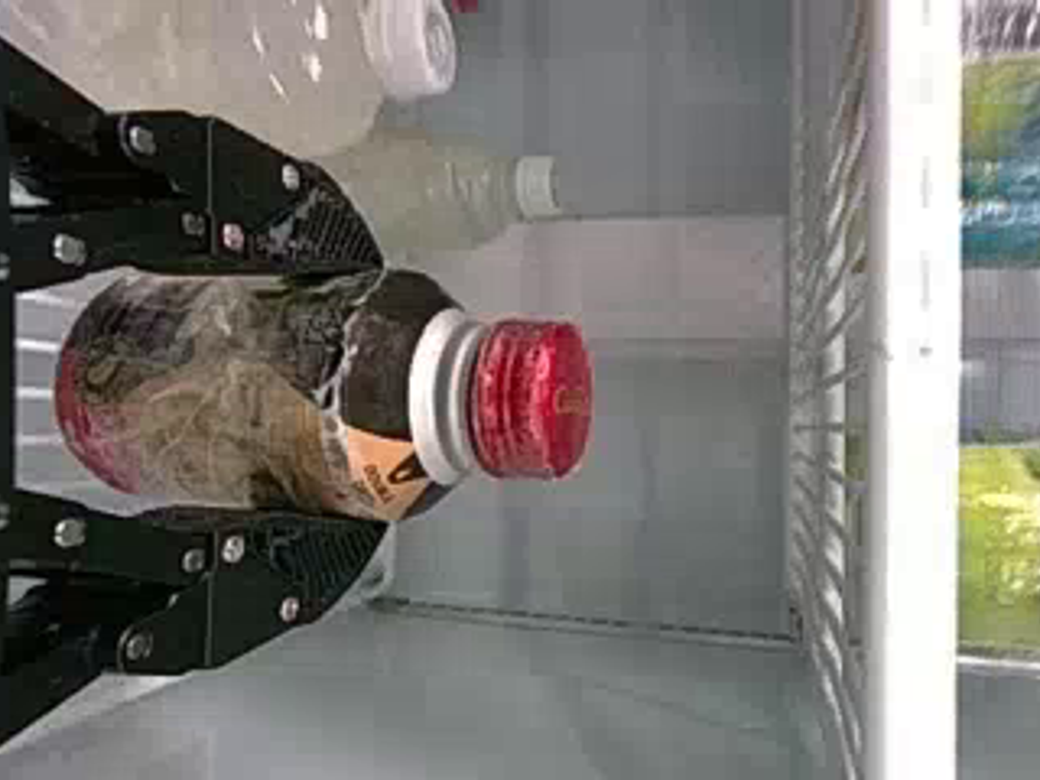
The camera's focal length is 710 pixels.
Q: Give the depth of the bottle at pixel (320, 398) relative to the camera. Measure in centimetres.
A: Its depth is about 15.5 centimetres.
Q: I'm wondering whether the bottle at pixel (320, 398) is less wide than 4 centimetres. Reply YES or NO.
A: NO
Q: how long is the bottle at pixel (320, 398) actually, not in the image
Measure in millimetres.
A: 134 millimetres.
